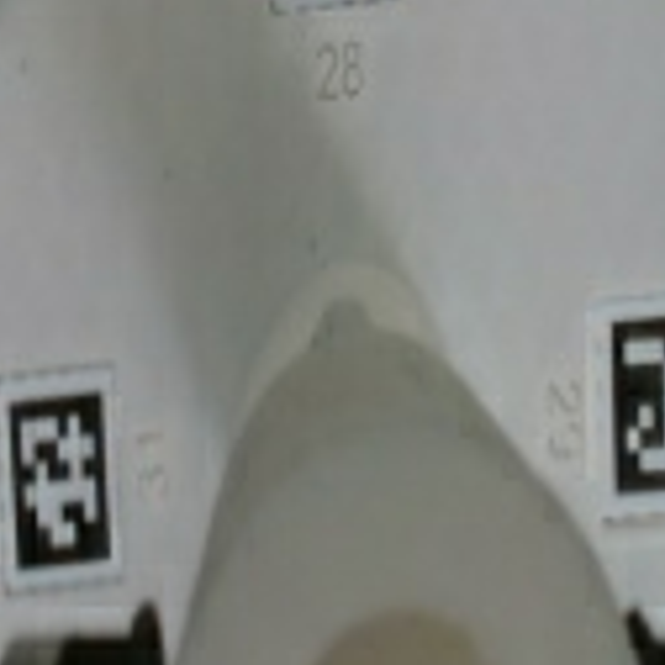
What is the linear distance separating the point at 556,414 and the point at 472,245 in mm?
25

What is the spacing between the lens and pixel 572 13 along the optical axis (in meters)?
0.161

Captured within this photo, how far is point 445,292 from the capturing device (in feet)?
0.548

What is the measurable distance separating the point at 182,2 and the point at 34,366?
52mm

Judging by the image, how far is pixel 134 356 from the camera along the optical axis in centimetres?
17.2

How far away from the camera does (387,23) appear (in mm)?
164

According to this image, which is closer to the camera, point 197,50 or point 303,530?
point 303,530

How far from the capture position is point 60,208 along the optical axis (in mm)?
171

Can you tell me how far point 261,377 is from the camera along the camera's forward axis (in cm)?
16.8

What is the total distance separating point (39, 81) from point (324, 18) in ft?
0.192

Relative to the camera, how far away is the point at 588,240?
164mm

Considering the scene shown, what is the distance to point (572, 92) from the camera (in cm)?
16.2

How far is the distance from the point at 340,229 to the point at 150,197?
0.039 metres

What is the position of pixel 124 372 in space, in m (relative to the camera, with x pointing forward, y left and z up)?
(0.173, 0.043, -0.005)

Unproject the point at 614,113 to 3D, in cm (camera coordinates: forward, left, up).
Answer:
(16.2, -5.5, 2.4)

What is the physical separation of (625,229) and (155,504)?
0.328 feet

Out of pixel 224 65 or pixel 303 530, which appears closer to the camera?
pixel 303 530

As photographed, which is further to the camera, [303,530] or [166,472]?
[166,472]

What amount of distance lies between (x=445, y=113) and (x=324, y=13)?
0.027 metres

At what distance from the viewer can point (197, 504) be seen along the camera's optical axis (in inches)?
6.84

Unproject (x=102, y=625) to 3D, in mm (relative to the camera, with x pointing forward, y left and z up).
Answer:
(177, 48, -34)
